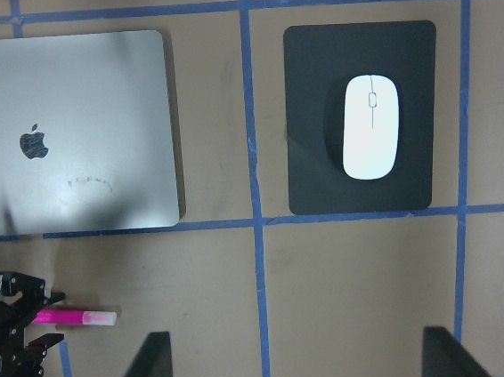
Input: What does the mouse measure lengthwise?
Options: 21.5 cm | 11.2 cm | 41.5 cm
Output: 11.2 cm
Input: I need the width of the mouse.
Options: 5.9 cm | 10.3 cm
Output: 5.9 cm
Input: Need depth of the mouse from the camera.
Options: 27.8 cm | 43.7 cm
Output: 43.7 cm
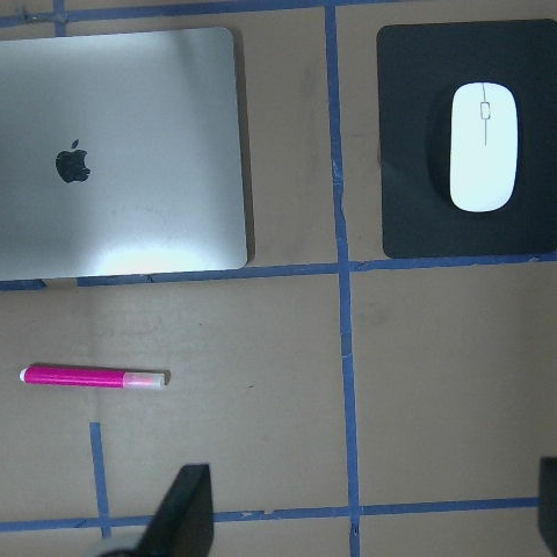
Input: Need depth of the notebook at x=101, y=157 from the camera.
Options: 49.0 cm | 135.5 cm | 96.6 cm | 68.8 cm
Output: 49.0 cm
